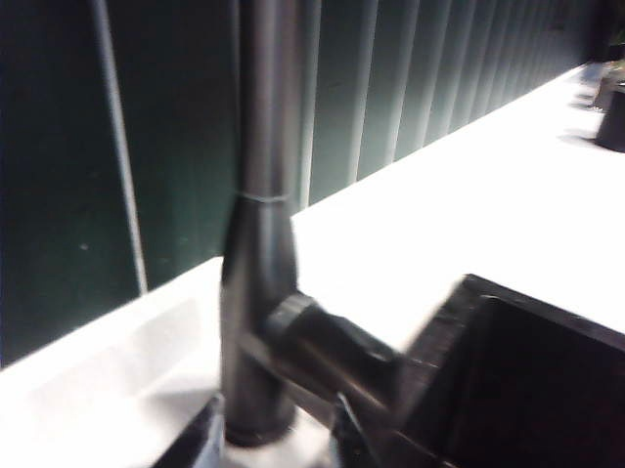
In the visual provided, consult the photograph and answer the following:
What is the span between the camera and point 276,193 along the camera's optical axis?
0.18 meters

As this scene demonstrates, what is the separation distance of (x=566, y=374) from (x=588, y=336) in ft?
0.13

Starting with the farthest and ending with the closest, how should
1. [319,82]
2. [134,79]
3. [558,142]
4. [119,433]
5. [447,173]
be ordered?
[558,142], [447,173], [319,82], [119,433], [134,79]

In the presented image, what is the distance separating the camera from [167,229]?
0.849ft

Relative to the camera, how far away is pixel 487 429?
1.365ft

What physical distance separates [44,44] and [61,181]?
57 mm

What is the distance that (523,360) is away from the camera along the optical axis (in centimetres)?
37.4

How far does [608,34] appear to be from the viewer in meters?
1.26

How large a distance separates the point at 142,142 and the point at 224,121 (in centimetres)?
5.9

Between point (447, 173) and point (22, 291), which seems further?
point (447, 173)

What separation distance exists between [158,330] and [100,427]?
0.06 meters

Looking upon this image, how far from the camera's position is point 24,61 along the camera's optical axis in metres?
0.17

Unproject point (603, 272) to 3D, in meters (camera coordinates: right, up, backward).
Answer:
(0.287, -0.038, -0.434)

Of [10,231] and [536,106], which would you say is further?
[536,106]

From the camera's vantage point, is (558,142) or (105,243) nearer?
(105,243)

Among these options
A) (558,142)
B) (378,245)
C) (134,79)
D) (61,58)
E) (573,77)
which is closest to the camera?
(61,58)

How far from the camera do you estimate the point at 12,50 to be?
169 mm

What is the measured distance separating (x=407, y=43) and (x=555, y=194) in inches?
12.68

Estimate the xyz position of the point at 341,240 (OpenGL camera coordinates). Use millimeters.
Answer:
(29, -7, -439)

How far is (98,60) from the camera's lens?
19.6cm

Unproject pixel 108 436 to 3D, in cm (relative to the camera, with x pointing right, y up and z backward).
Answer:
(-11.0, -10.9, -24.2)

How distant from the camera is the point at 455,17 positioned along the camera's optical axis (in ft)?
1.61

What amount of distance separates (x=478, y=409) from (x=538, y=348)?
0.09m
